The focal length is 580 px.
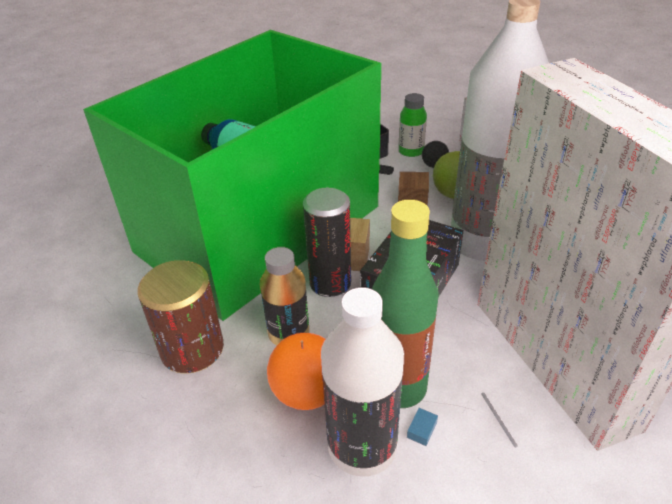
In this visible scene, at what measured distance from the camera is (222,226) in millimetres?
624

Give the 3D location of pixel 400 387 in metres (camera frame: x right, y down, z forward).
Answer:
(0.053, 0.113, 0.488)

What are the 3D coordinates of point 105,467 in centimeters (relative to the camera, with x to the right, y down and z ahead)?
(-22.6, 21.1, 55.4)

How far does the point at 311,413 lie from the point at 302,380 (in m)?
0.060

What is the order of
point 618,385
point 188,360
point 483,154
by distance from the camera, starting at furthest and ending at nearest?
point 483,154, point 188,360, point 618,385

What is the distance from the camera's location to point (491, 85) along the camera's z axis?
0.620 m

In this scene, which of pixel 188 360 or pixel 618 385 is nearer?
pixel 618 385

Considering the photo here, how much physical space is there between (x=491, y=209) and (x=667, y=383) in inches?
10.73

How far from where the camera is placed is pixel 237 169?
0.605m

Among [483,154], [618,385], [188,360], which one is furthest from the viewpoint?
[483,154]

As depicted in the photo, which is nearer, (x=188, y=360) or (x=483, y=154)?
(x=188, y=360)

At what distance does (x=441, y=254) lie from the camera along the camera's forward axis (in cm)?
68.7

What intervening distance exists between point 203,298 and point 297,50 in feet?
1.300

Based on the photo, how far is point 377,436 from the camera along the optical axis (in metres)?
0.503

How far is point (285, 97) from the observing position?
0.866m

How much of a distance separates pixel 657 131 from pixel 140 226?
22.23 inches

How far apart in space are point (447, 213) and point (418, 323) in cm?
35.9

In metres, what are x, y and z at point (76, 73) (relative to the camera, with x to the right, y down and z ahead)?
(-0.587, -0.404, 1.278)

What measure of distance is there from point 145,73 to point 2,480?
3.119 ft

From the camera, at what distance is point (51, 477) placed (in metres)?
0.547

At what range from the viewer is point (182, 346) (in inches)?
23.74

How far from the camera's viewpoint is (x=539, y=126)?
20.10 inches
